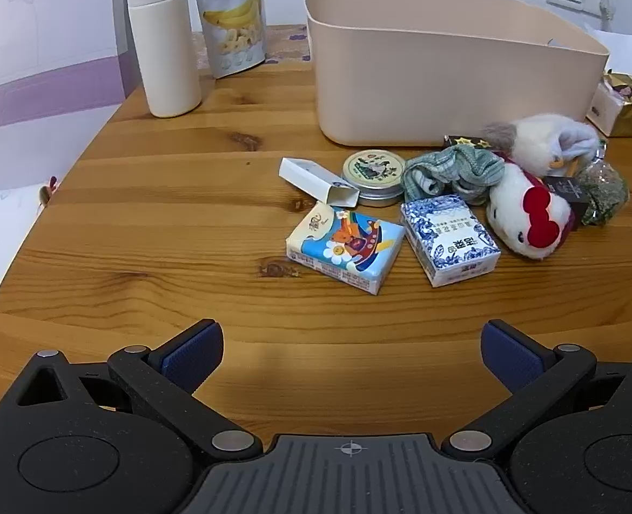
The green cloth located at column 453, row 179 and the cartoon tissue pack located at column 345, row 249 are 89 millimetres apart.
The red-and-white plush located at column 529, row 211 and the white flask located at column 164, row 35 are 369 millimetres apart.
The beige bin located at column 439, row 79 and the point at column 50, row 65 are 704 millimetres apart.
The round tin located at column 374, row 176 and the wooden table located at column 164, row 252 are 165 millimetres apart.
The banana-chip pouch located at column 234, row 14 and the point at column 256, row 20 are 40 millimetres apart.
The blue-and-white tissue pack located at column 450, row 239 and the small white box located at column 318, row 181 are 98 millimetres apart.
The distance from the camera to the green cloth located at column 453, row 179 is 257 millimetres.
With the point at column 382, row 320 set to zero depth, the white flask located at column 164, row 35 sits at 106 millimetres.
